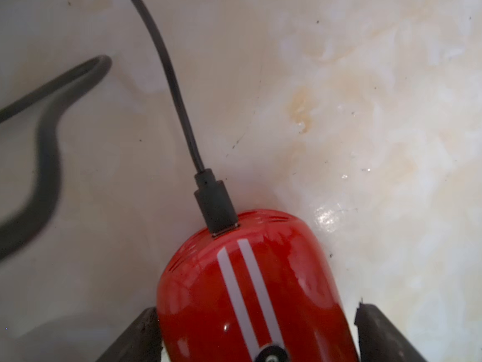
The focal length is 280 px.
Before grasping the electric shaver, what lateral and vertical alignment move is needed? 0.0 cm to the right; 2.4 cm up
distance camera the electric shaver About 7.2 cm
